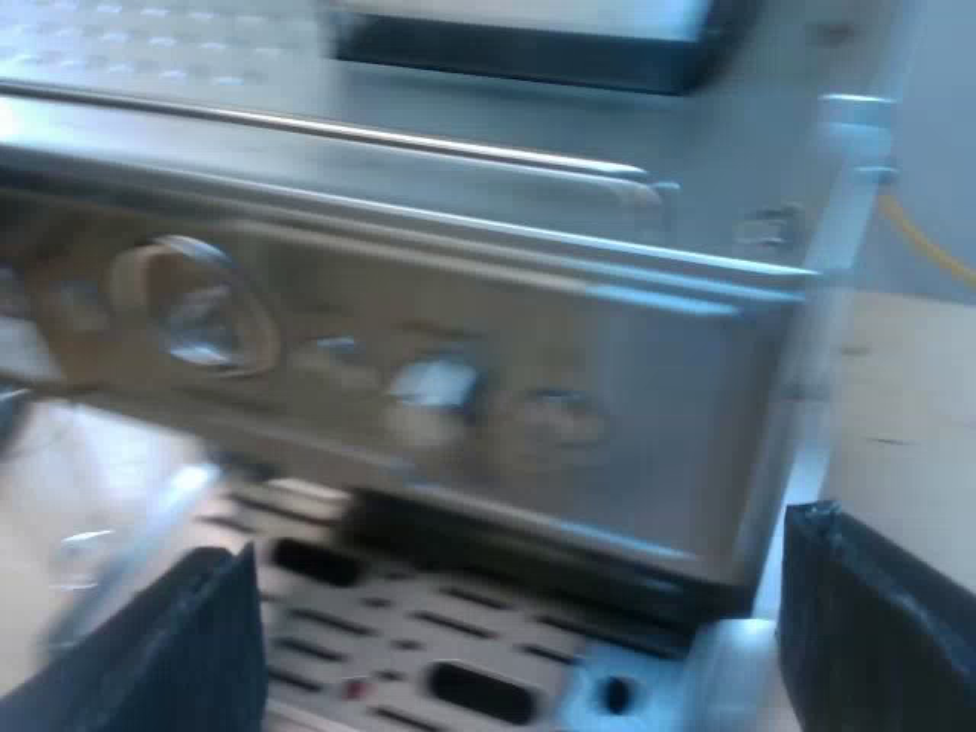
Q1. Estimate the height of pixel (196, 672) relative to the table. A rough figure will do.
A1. 355 mm.

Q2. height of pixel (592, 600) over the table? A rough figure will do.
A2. 54 mm.

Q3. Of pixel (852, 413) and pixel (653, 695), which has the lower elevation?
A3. Pixel (852, 413).

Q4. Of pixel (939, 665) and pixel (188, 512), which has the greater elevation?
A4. Pixel (939, 665).

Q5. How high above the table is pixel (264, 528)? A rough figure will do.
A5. 54 mm.

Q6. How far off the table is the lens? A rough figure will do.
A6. 433 mm.

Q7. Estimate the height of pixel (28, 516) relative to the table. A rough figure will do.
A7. 0 mm.

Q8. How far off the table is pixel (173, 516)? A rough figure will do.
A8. 53 mm.

